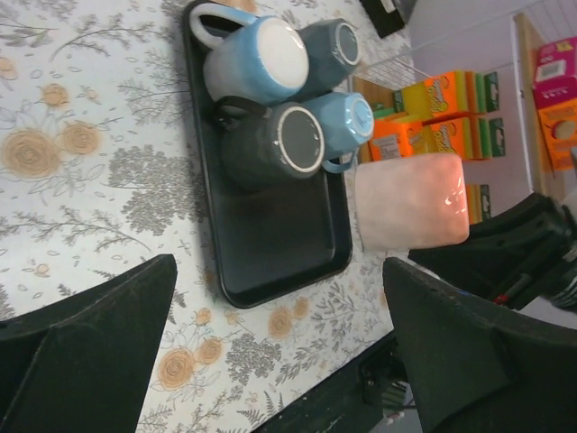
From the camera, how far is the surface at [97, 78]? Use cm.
Approx. 32.2 cm
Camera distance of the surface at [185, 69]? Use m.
Approx. 0.385 m
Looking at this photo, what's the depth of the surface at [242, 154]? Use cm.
Approx. 38.1 cm
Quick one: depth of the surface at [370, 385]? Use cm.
Approx. 57.8 cm
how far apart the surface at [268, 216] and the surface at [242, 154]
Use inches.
Approx. 4.0 in
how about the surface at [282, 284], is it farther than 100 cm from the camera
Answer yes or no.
No
